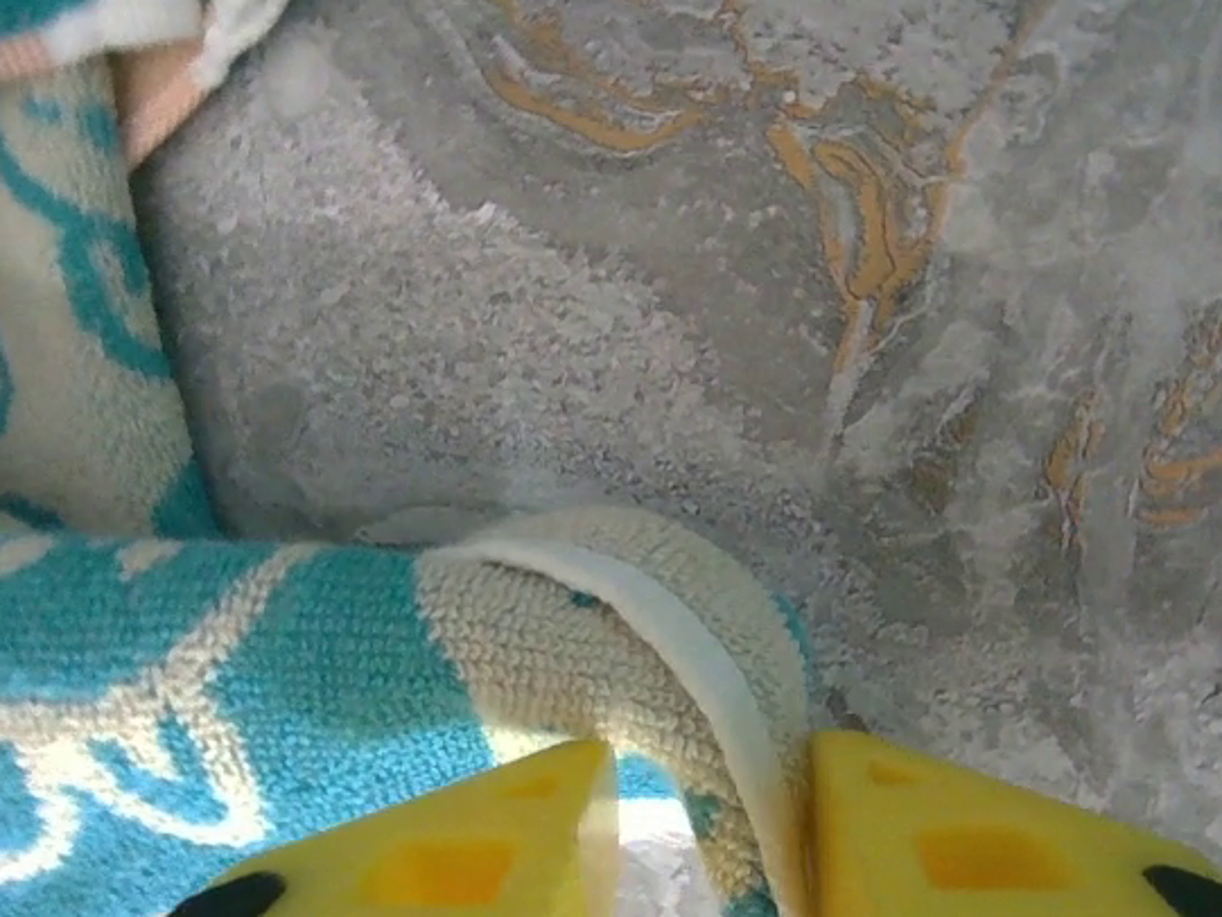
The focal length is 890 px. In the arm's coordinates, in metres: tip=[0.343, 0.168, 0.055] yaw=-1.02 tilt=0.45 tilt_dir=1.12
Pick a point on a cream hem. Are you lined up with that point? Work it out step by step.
Cream hem: at (701, 647)
Where the gripper would land: (713, 777)
Offset right in the image ≈ -0.001 m
Offset up in the image ≈ 0.014 m
Image right, in the arm's axes = (cos(yaw), sin(yaw)) = (cos(-1.02), sin(-1.02)) = (0.523, -0.852)
Image up, in the arm's axes = (-sin(yaw), cos(yaw)) = (0.852, 0.523)
Move = offset right × image right + offset up × image up = -0.001 × (0.523, -0.852) + 0.014 × (0.852, 0.523) = (0.011, 0.008) m
New position = tip + move = (0.343, 0.168) + (0.011, 0.008) = (0.354, 0.176) m
Length of the move = √(0.011² + 0.008²) = 0.014 m
Lined up (within 0.02 m)? 0.014 < 0.02, so yes
